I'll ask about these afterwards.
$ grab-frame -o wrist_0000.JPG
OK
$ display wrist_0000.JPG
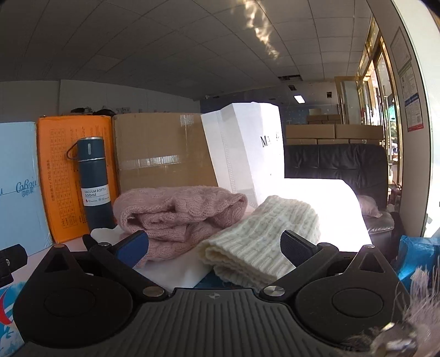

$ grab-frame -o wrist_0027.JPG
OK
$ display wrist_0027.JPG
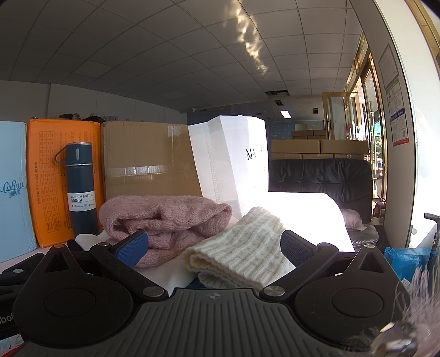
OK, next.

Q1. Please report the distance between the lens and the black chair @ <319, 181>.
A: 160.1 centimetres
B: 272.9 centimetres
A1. A

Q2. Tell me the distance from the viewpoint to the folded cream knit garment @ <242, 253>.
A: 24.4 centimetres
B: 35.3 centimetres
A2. A

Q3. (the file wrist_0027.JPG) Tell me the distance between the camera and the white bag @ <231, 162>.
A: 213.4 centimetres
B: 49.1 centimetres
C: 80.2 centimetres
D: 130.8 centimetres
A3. B

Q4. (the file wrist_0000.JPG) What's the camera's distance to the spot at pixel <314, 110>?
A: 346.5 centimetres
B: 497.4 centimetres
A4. B

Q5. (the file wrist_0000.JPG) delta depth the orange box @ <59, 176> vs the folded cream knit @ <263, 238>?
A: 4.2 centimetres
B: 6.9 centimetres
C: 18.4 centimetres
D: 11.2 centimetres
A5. D

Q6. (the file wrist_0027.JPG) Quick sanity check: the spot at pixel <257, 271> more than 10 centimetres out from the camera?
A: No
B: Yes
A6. B

